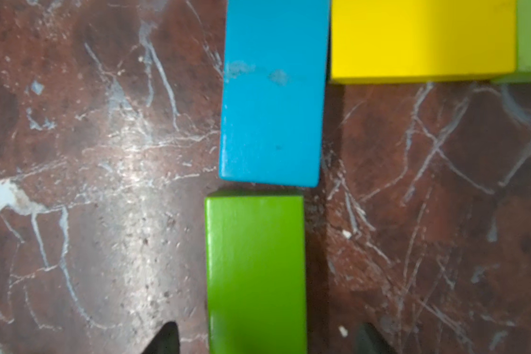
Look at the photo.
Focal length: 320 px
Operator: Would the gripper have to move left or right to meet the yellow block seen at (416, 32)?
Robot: right
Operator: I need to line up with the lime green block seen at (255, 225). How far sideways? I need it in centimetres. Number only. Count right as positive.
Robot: -0.4
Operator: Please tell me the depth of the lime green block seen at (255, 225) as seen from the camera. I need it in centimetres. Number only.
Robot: 9.4
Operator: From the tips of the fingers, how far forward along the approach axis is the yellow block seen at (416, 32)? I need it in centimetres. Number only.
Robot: 3.2
